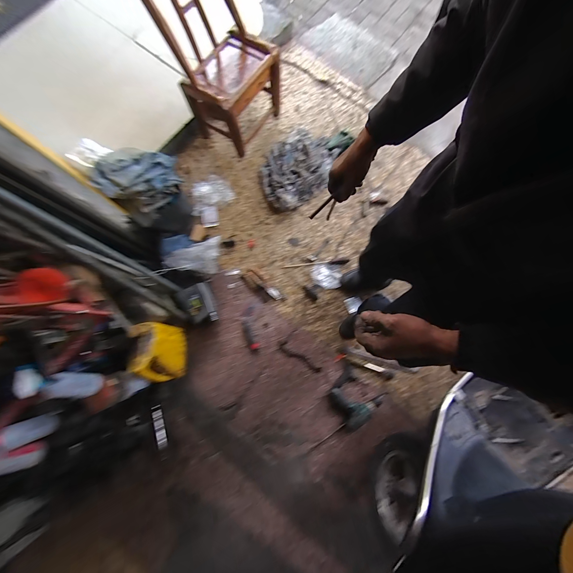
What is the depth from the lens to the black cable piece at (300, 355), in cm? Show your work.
Opposite edges: (290, 331), (317, 373)
True span across the line of sight ≈ 23.6 cm
Span in pixels = √((317 - 290)² + (373 - 331)²) = 50 px
Focal length ≈ 240 px
Distance from the camera = focal length · true span / span in pixels = 240 · 23.6 / 50 = 113.3 cm
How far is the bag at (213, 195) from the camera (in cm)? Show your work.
Opposite edges: (193, 209), (234, 191)
True span across the line of sight ≈ 23.3 cm
Span in pixels = √((234 - 193)² + (209 - 191)²) = 45 px
Distance from the camera = focal length · true span / span in pixels = 240 · 23.3 / 45 = 124.3 cm
